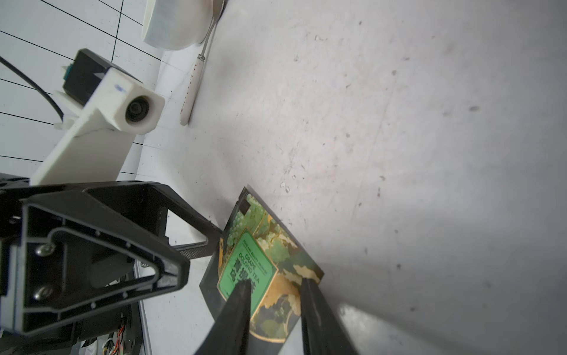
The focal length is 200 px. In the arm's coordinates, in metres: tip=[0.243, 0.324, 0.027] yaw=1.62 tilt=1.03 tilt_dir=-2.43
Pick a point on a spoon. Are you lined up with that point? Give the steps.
Spoon: pixel (192, 89)
Where the gripper would land if lowered straight down: (292, 287)
Error right in the image ≈ -0.157 m
Error up in the image ≈ 0.195 m
Image right, in the arm's axes = (cos(yaw), sin(yaw)) = (cos(1.62), sin(1.62)) = (-0.049, 0.999)
Image up, in the arm's axes = (-sin(yaw), cos(yaw)) = (-0.999, -0.049)
Move = error right × image right + error up × image up = -0.157 × (-0.049, 0.999) + 0.195 × (-0.999, -0.049) = (-0.187, -0.166) m
Goal = tip + move = (0.243, 0.324) + (-0.187, -0.166) = (0.056, 0.158) m
Distance to move = √((-0.187)² + (-0.166)²) = 0.250 m
Lined up (within 0.02 m)? 0.250 ≥ 0.02, so no
